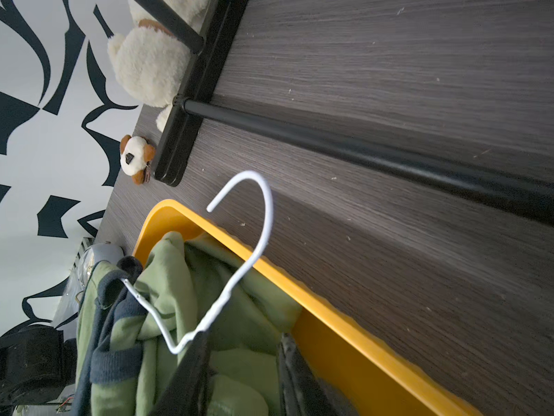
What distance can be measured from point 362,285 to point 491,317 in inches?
2.83

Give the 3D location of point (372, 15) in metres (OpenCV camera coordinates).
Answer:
(0.088, -0.170, 0.233)

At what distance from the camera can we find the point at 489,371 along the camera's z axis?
150 millimetres

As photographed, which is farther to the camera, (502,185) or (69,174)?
(69,174)

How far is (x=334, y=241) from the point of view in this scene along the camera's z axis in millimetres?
212

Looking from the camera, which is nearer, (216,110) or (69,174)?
(216,110)

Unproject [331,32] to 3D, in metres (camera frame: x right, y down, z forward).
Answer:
(0.056, -0.172, 0.255)

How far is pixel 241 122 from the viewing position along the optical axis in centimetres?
25.9

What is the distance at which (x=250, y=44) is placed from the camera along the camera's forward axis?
1.063ft

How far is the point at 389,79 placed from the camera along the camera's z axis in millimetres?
213

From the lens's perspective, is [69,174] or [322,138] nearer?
[322,138]

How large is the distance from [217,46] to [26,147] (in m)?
0.447

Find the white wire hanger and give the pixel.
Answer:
(268,216)

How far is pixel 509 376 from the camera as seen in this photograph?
0.146 metres

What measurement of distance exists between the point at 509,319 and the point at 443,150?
0.344 feet

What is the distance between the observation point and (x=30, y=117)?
0.411m

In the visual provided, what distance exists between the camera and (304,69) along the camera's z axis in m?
0.266

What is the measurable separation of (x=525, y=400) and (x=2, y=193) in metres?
0.762
